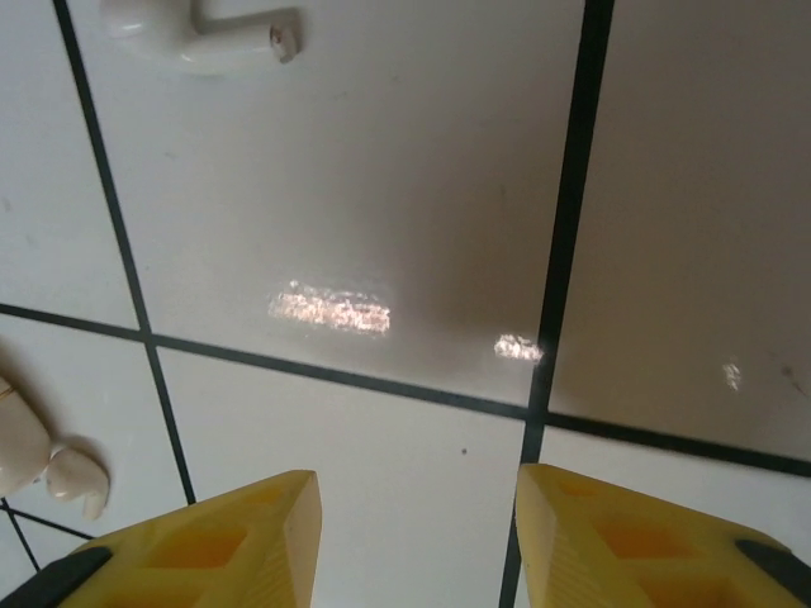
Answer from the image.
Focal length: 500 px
If the tiny whitish curved earbud at x=74, y=475 were perfectly sharp in this shot, would any blur on the white earbud at x=156, y=31 come from it being behind the focus or in front of the focus?
in front of the focus
At a constant speed, which of the white earbud at x=156, y=31 or the tiny whitish curved earbud at x=74, y=475 would the camera reach later if heading straight for it?
the tiny whitish curved earbud
Which side of the image centre is crowded by the white earbud at x=156, y=31, left or right?
left
